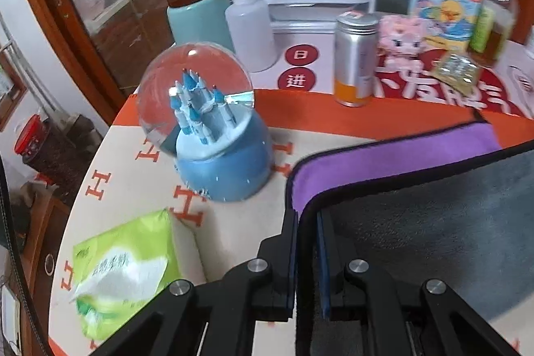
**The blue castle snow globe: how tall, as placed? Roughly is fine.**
144 millimetres

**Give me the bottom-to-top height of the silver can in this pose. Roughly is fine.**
112 millimetres

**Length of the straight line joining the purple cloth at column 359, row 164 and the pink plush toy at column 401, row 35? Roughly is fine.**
203 millimetres

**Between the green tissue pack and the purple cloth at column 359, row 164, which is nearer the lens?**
the green tissue pack

